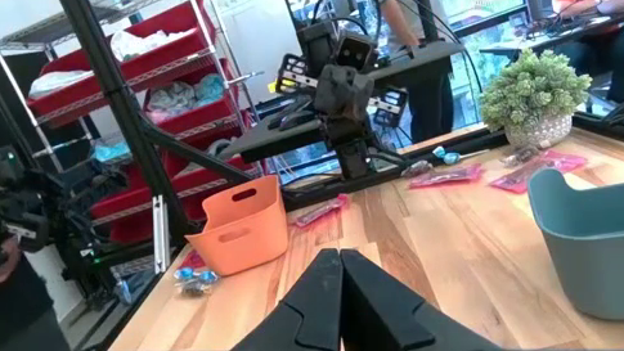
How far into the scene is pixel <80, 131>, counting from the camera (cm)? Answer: 255.7
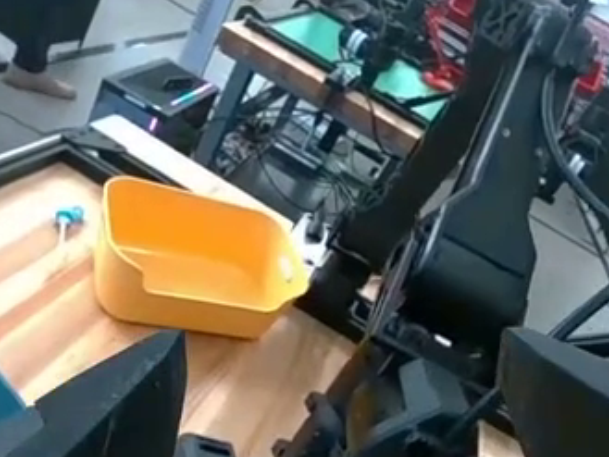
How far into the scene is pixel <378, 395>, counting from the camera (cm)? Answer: 27.6
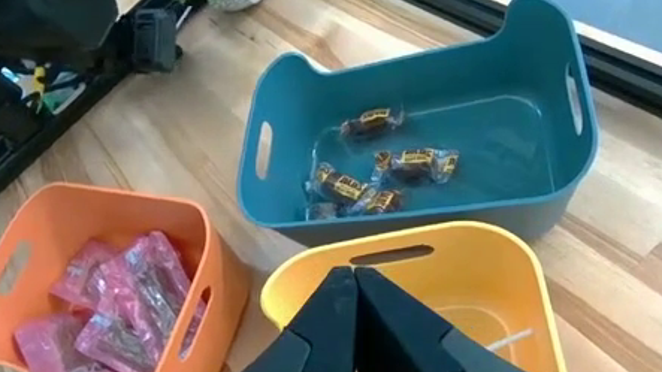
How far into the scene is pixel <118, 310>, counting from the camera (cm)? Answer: 35.6
